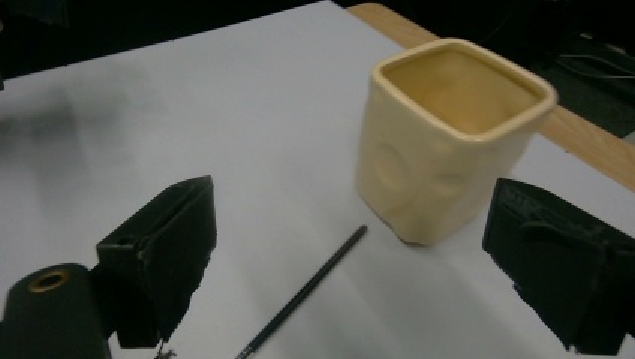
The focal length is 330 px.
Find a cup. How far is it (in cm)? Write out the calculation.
Location: (459, 106)
Edges: (378, 214), (487, 51)
Size in the image = sqrt((487 - 378)^2 + (214 - 51)^2) = 196 px
True size: about 12.8 cm
Depth = focal length * true size / size in the image = 330 * 12.8 / 196 = 21.6 cm
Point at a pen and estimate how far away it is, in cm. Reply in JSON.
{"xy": [274, 323], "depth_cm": 20.1}
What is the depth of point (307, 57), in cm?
40.0
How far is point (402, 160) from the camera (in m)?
0.19
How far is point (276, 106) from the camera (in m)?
0.34
